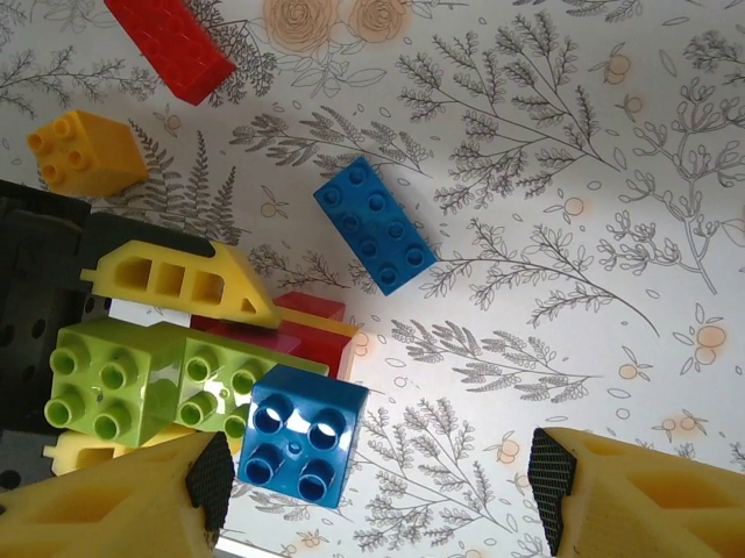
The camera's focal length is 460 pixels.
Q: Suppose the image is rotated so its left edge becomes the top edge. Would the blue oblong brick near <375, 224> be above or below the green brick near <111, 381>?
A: below
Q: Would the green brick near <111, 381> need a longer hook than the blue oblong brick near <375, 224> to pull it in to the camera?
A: no
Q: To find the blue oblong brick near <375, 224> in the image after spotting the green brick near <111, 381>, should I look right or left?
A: right
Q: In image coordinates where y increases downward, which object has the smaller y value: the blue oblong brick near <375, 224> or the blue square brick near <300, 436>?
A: the blue oblong brick
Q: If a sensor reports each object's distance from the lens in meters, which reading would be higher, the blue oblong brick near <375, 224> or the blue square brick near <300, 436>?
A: the blue oblong brick
